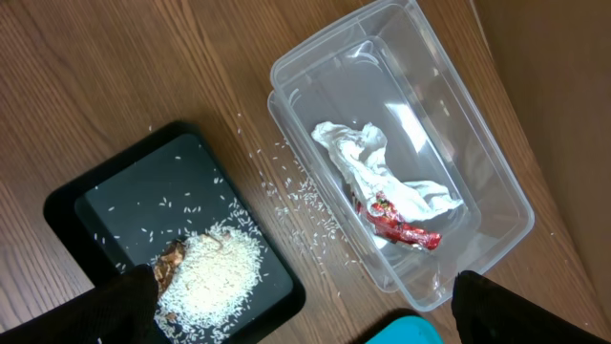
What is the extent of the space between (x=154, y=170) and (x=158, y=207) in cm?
4.6

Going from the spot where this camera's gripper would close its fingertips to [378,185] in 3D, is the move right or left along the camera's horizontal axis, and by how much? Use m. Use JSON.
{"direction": "right", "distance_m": 0.088}

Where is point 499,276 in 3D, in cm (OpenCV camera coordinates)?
(29.8, 16.0, 47.6)

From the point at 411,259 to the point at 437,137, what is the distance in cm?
18.0

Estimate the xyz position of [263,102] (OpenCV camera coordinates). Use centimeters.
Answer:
(-5.8, -9.3, 41.0)

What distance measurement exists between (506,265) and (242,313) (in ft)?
1.323

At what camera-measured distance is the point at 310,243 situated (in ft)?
1.379

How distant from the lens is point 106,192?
372mm

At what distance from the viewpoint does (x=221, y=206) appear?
0.395 meters

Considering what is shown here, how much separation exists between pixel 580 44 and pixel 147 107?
520 millimetres

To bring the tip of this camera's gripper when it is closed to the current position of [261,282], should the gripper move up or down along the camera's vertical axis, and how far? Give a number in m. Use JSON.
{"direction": "down", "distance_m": 0.109}

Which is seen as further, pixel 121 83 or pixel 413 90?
pixel 413 90

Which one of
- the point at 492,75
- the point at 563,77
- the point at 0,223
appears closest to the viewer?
the point at 0,223

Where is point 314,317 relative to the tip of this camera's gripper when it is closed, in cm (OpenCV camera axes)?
(1.1, 16.2, 32.5)

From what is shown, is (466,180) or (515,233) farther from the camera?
(466,180)

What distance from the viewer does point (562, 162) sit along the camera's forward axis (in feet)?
1.458

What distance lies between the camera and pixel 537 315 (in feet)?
0.216

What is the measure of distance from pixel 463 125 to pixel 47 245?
1.702 ft

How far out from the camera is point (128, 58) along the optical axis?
1.244 ft

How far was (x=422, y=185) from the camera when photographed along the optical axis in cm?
42.1

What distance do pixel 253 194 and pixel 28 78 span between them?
0.295 m

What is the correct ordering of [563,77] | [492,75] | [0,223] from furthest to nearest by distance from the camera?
[492,75] → [563,77] → [0,223]

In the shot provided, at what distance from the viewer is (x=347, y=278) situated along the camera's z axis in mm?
430

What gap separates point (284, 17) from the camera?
1.363 feet

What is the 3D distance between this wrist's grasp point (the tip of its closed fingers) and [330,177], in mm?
258

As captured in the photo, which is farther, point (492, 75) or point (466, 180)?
point (492, 75)

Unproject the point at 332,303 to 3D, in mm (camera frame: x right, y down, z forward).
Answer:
(35, 178, 426)
